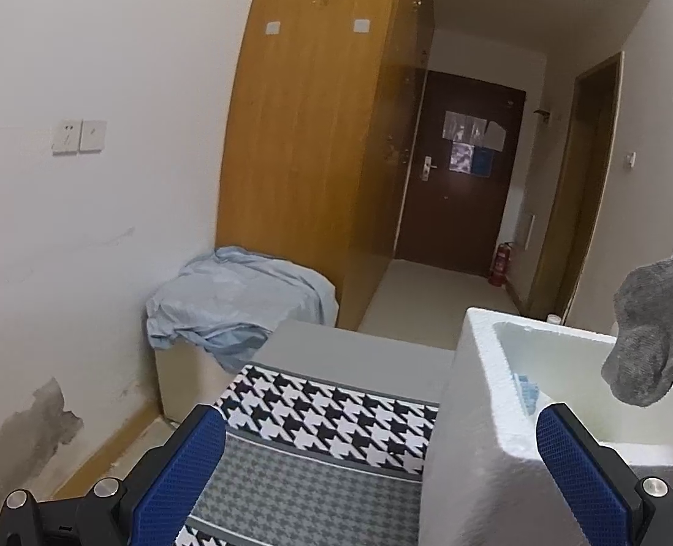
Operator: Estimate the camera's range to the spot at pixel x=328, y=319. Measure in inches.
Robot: The depth is 55.5 inches.
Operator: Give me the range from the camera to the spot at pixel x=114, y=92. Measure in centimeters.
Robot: Roughly 81.4 centimeters from the viewpoint.
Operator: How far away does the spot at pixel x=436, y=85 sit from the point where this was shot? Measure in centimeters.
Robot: Approximately 341.4 centimeters.
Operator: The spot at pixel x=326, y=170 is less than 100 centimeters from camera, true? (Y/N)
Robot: N.
